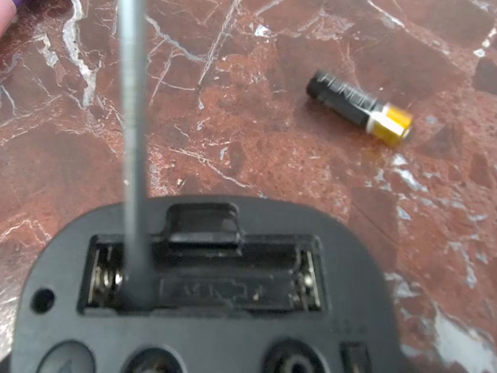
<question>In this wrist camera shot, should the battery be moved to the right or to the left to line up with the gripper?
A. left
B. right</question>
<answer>A.</answer>
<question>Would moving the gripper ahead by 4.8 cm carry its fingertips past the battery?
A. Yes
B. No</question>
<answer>B.</answer>
